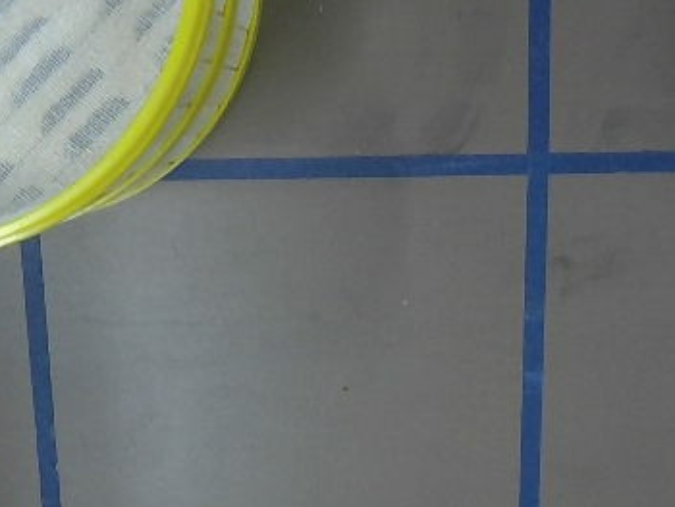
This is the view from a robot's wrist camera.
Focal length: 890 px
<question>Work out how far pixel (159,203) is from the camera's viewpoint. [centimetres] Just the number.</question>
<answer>43</answer>
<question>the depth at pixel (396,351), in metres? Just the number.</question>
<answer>0.44</answer>
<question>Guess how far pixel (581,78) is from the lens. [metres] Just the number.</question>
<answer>0.41</answer>
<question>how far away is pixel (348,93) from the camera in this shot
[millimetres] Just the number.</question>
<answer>414</answer>
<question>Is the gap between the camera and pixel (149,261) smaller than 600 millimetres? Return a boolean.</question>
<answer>True</answer>
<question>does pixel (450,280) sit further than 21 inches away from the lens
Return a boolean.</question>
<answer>False</answer>
